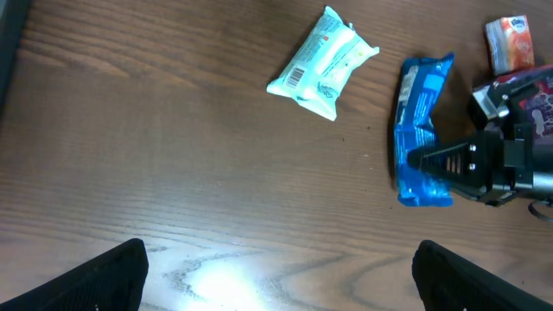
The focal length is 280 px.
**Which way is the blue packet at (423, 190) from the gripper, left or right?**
right

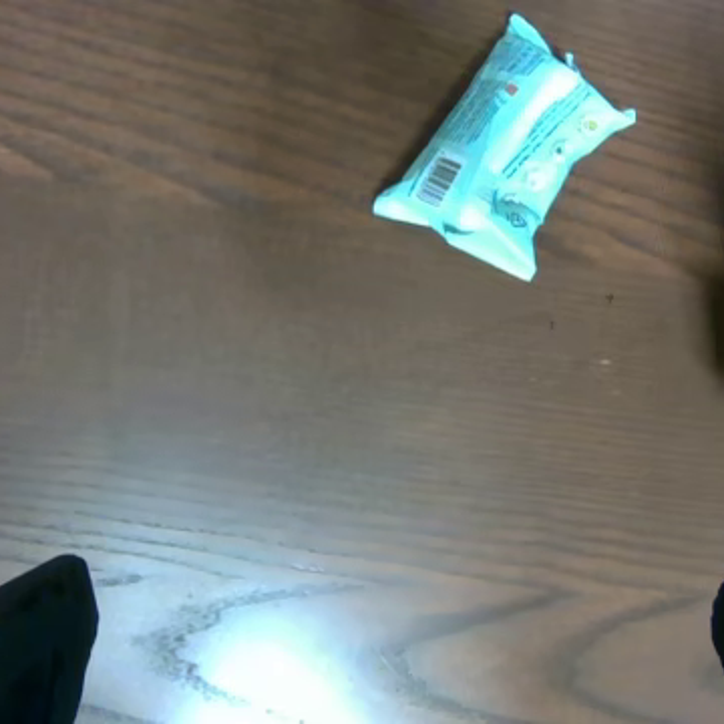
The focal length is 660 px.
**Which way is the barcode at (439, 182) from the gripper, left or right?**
right

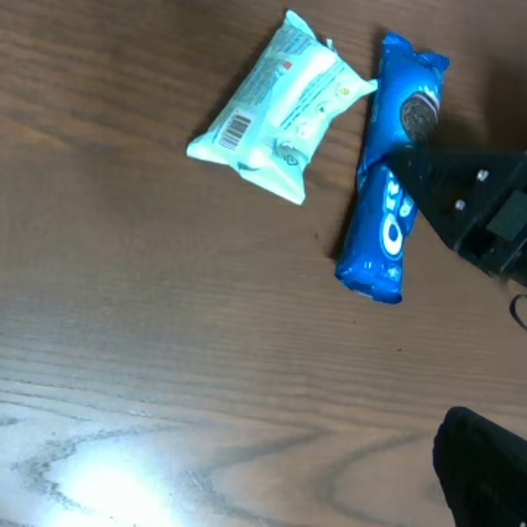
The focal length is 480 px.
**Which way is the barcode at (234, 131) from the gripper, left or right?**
right

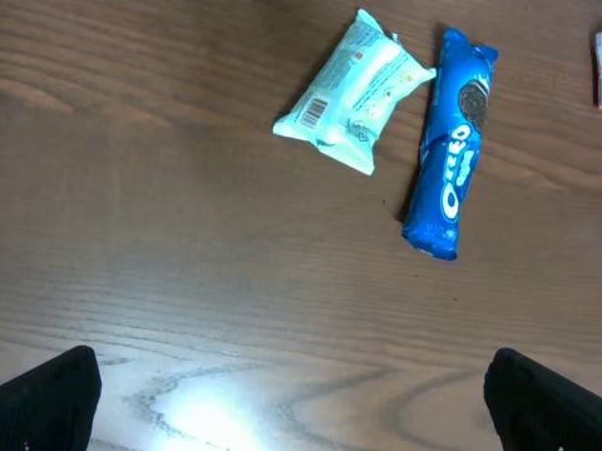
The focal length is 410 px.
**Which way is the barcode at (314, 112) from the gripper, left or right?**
right

